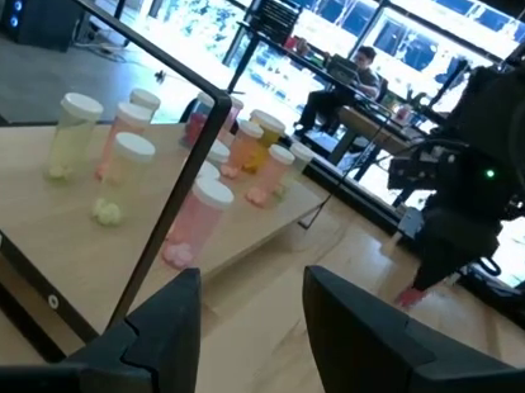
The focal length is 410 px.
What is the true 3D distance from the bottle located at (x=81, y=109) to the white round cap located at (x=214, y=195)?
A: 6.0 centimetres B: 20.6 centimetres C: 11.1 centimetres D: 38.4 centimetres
C
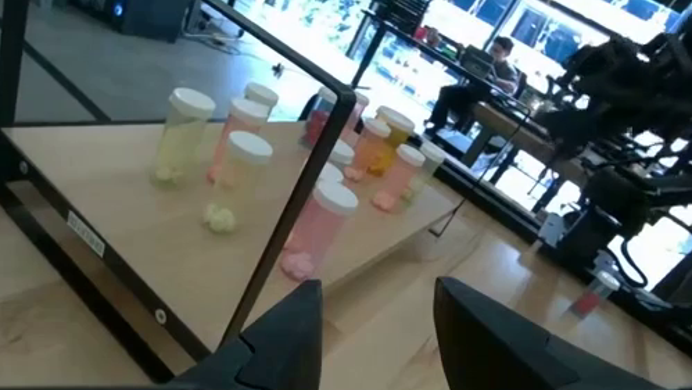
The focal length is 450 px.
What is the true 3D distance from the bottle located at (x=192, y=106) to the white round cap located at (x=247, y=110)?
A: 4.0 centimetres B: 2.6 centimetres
A
